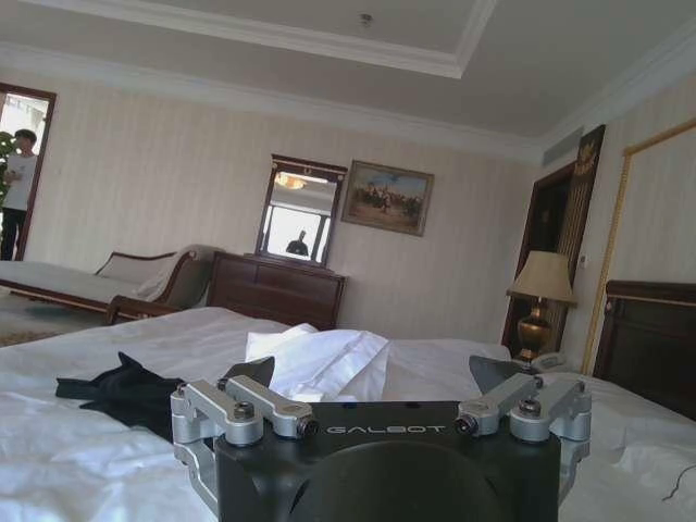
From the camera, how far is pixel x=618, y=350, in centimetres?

approx. 212.5 cm

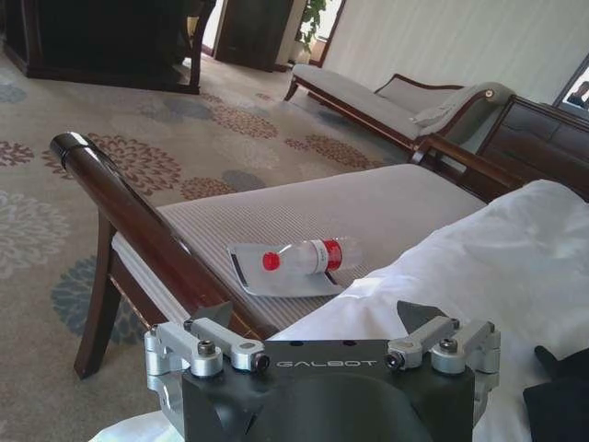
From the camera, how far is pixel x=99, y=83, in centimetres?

approx. 228.2 cm

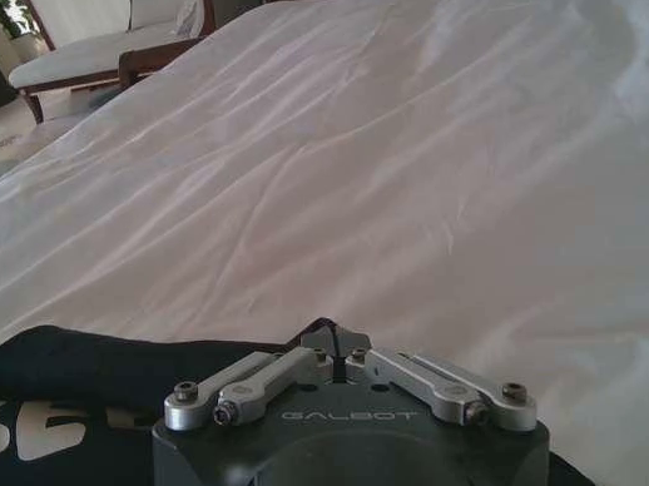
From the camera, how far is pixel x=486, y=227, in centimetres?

approx. 36.5 cm

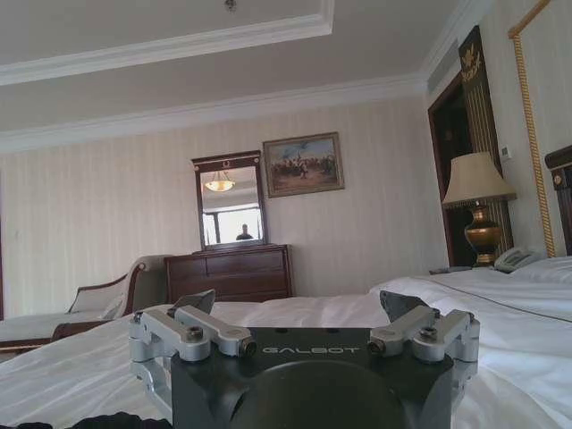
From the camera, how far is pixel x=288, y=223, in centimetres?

approx. 357.0 cm

